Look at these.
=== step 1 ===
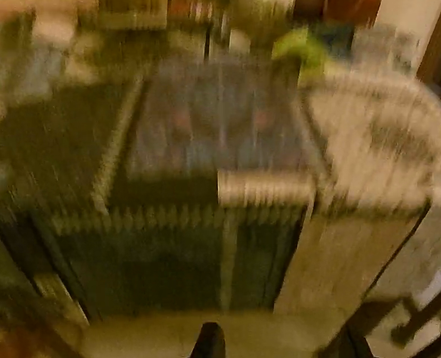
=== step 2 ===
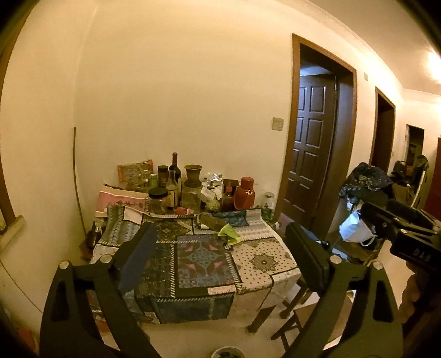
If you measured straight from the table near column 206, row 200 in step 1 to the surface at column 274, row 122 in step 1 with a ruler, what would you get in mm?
133 mm
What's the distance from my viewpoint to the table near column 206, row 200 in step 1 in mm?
282 mm
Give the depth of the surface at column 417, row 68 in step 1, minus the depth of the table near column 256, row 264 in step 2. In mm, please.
427 mm
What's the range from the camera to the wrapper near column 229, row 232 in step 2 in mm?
619 mm
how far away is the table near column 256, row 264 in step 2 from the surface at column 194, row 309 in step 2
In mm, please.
259 mm
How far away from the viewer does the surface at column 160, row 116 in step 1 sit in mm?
371 mm
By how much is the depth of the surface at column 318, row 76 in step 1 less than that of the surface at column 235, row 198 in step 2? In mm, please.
394 mm
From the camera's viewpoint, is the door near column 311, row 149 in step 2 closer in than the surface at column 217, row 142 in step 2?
no
